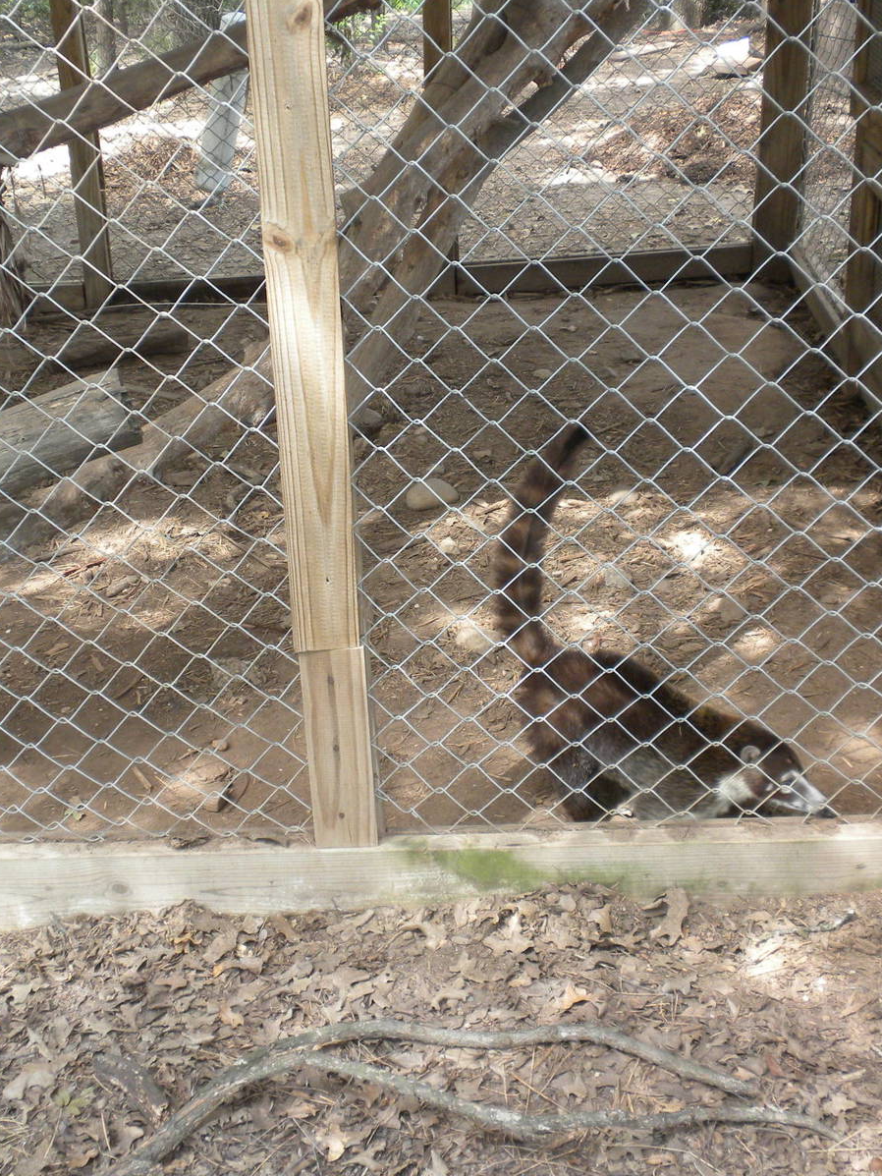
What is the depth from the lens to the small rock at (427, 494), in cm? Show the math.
Edges: (404, 501), (457, 490)
Real size parallel to the image plane ≈ 12.1 cm
Size in pixels = √((457 − 404)² + (501 − 490)²) = 54 px
Focal length ≈ 1680 px
Depth = focal length × real size ÷ size in pixels = 1680 × 12.1 ÷ 54 = 376.4 cm
